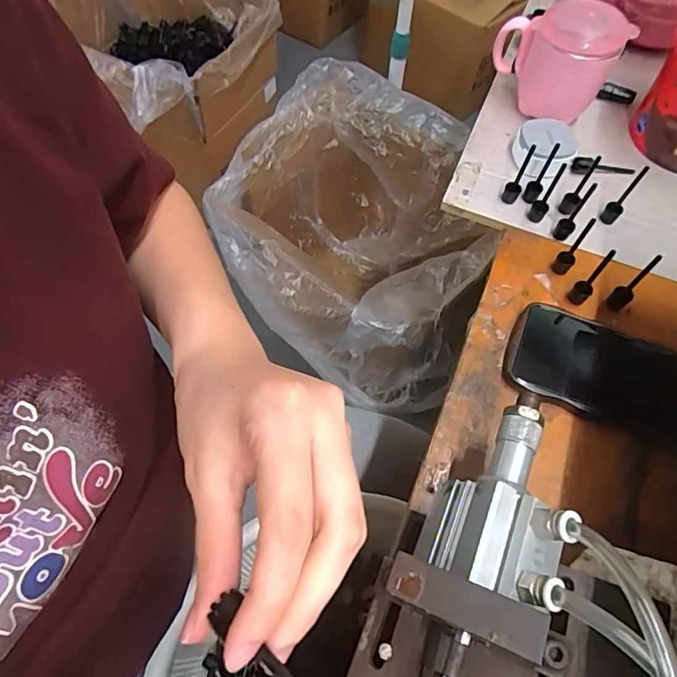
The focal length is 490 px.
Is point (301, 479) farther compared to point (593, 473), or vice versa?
point (593, 473)

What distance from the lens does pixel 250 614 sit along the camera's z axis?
151 millimetres

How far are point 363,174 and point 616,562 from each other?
3.213 ft

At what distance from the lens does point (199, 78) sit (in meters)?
0.95

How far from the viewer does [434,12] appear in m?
1.37

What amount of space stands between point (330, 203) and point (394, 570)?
3.157 feet

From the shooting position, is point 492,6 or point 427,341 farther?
point 492,6

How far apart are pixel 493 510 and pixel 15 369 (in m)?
0.23

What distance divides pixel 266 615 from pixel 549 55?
1.703 ft

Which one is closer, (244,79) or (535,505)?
(535,505)

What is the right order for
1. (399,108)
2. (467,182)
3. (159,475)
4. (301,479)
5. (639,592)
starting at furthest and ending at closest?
1. (399,108)
2. (467,182)
3. (159,475)
4. (639,592)
5. (301,479)

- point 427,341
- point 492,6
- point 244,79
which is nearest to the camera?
point 427,341

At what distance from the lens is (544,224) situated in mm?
458

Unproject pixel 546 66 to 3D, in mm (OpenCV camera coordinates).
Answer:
(200, -262, 475)

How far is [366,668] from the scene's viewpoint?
275mm

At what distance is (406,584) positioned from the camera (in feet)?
0.76

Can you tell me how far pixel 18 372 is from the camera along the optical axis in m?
0.20

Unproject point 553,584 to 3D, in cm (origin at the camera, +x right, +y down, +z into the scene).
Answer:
(9.6, 11.0, 22.1)

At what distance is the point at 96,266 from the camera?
22.4 cm

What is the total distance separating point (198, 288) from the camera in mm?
264

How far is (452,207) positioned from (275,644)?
15.79 inches

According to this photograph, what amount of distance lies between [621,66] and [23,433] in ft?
2.26

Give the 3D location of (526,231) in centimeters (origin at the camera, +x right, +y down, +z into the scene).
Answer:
(17.4, -9.9, 45.4)
